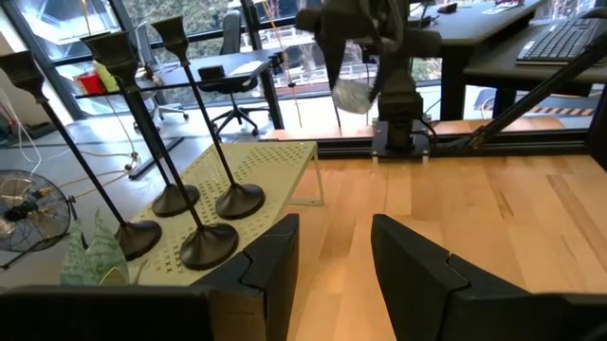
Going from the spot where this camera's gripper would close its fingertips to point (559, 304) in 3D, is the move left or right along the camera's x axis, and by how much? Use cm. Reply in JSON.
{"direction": "right", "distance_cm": 2.0}

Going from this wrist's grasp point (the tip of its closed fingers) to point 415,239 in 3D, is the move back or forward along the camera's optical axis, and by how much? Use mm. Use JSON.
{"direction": "back", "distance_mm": 25}

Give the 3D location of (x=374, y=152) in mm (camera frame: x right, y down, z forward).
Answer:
(154, -49, 699)

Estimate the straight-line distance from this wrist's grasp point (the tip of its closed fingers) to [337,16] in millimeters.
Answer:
321

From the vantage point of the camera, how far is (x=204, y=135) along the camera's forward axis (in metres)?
3.257

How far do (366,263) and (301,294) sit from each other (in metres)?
0.110

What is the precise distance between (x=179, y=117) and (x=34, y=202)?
208.5 cm

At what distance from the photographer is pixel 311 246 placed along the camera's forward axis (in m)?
0.522

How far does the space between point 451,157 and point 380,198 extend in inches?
8.10

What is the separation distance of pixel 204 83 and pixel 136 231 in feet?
5.897

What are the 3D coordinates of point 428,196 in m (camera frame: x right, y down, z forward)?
(0.229, 0.043, 0.577)

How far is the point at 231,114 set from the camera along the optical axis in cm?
321.1

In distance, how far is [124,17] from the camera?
338.2cm

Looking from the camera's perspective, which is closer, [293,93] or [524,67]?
[524,67]

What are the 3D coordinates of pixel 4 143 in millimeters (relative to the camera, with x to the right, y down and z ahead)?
(-3706, -372, 3736)

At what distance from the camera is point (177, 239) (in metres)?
0.386

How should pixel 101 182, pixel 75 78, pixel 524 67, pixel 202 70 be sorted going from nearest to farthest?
pixel 524 67 < pixel 202 70 < pixel 75 78 < pixel 101 182

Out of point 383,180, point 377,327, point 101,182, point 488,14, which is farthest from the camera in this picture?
point 101,182

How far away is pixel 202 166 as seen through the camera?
540 mm

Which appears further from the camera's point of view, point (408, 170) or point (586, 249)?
point (408, 170)

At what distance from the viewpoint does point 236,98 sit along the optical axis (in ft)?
11.042

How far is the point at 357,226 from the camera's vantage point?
542 millimetres

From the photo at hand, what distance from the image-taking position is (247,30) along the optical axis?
3.272 m

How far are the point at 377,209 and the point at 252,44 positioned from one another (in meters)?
3.161

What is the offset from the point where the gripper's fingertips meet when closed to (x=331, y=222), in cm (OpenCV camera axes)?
(3.6, 7.0, 45.6)

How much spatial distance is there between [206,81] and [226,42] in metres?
1.116

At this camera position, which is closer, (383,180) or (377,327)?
(377,327)
